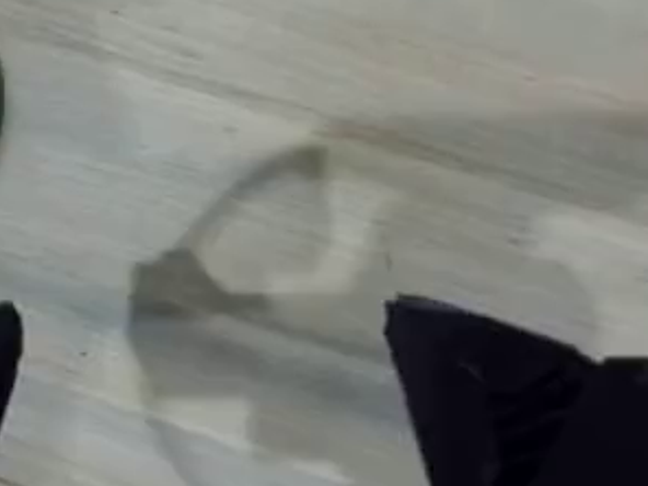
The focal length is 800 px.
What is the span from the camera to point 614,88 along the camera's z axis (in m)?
0.343

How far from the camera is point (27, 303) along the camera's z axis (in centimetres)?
34.7

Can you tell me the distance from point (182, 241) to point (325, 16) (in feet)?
0.367

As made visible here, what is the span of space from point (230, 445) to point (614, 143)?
205 millimetres

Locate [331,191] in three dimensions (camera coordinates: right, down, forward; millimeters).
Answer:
(2, -22, 345)

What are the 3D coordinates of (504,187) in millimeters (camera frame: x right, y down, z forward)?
(73, -23, 347)

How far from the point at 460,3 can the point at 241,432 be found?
204 mm

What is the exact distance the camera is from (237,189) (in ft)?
1.129

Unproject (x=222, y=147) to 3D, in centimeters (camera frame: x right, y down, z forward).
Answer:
(-4.4, -4.1, 34.2)

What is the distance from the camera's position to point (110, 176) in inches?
13.47

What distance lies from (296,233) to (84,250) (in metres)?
0.094

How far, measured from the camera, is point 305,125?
342 mm

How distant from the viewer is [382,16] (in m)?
0.338

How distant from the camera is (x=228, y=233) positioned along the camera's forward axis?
346 mm

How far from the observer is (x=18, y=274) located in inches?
13.61

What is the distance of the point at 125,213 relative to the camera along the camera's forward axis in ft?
1.129

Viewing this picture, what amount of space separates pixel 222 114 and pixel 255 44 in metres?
0.032

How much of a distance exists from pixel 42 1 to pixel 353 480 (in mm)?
250
